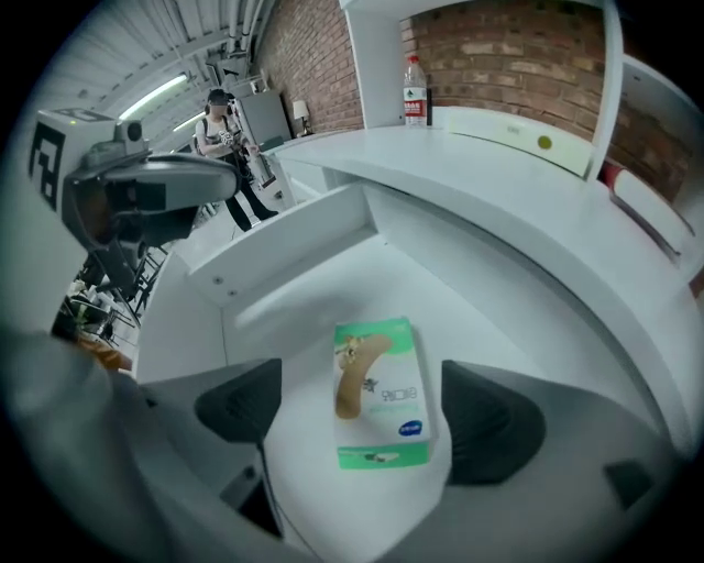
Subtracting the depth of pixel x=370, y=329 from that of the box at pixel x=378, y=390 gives -0.035 meters.
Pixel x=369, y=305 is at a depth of 0.190 meters.
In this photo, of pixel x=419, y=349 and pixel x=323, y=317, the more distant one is pixel x=323, y=317.
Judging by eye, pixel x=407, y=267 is 0.216 meters from the camera.
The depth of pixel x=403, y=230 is 0.211 meters.
